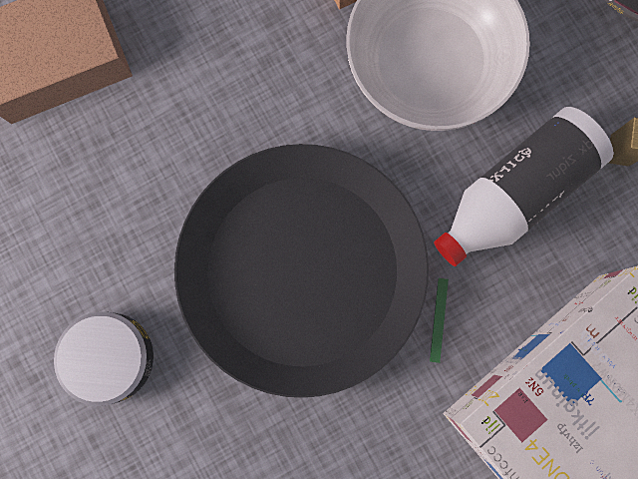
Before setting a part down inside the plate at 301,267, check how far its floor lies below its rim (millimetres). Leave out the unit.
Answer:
26
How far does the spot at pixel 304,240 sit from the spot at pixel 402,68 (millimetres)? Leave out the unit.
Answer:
200
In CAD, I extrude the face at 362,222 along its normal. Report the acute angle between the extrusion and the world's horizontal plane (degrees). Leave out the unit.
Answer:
90
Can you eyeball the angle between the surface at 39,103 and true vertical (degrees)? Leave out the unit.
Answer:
0
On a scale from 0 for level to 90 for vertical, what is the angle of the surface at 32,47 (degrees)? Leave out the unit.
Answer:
0
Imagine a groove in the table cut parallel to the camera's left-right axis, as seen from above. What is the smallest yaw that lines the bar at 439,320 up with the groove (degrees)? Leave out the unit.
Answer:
83
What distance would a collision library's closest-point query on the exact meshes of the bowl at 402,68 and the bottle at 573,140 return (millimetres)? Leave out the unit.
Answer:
39
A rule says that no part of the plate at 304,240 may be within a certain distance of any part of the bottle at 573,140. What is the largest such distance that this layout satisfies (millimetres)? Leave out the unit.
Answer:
8
